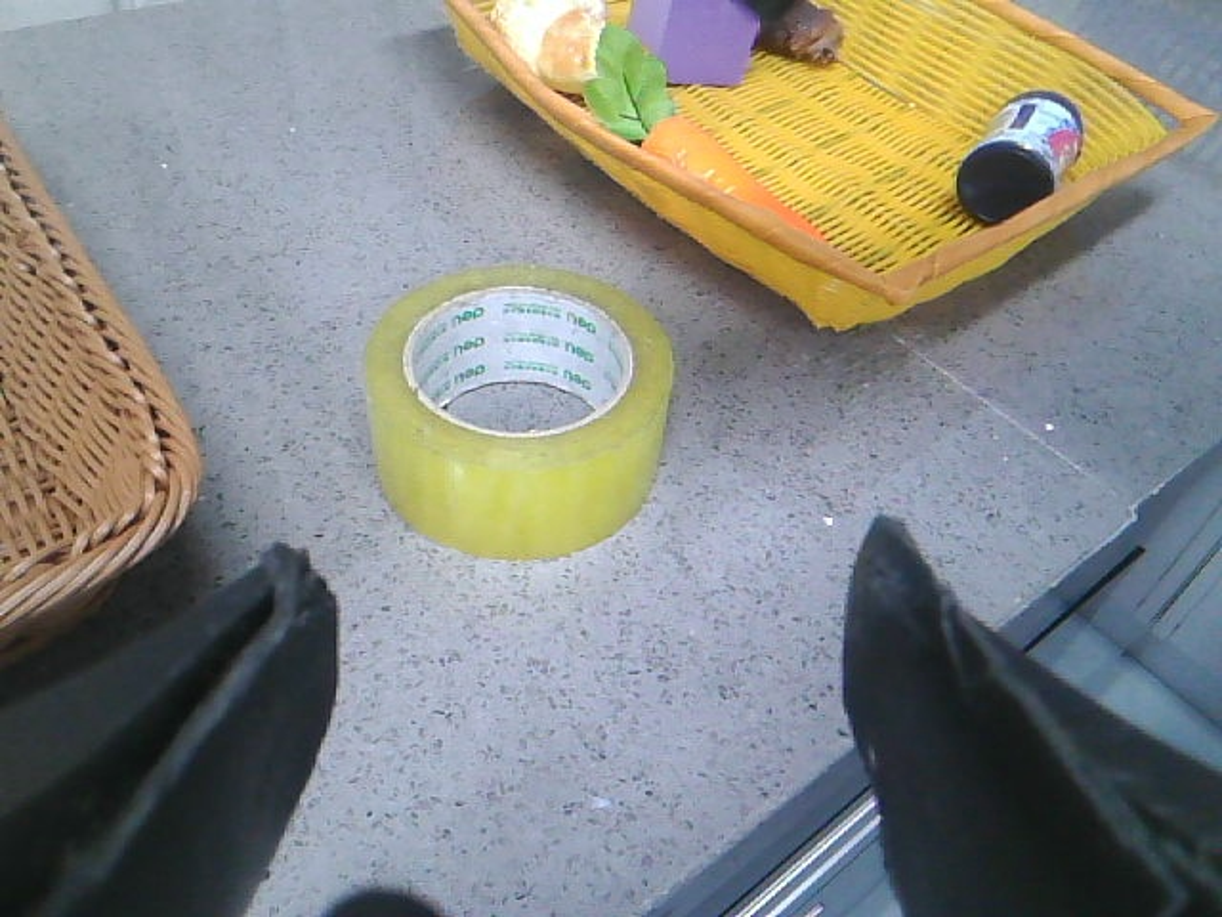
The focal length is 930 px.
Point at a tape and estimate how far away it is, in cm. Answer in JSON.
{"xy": [485, 491], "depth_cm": 30.6}
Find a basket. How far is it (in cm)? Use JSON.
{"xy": [860, 142], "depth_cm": 55.1}
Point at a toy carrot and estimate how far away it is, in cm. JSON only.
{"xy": [631, 100], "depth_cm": 49.1}
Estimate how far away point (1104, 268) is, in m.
0.49
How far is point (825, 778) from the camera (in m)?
0.28
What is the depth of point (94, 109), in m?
0.53
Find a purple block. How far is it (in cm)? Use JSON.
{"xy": [701, 39], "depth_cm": 55.6}
